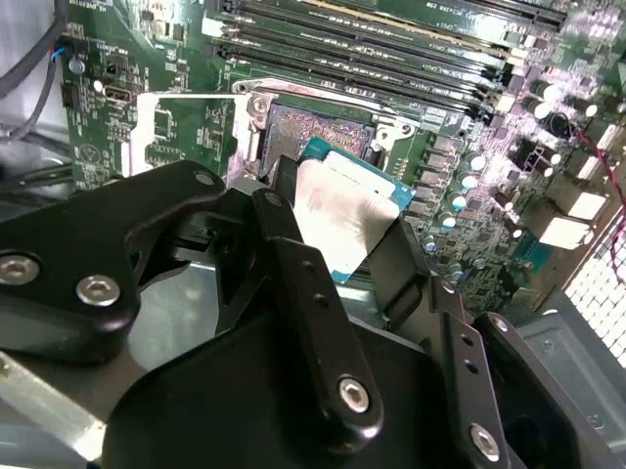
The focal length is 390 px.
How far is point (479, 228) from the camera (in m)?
0.255
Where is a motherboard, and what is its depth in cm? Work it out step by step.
Location: (462, 97)
Edges: (72, 156), (595, 156)
Apparent span = 595 - 72 = 523 px
True span ~ 30.3 cm
Depth = focal length * true span / apparent span = 390 * 30.3 / 523 = 22.6 cm
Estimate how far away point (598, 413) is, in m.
0.178
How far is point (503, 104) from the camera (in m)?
0.194
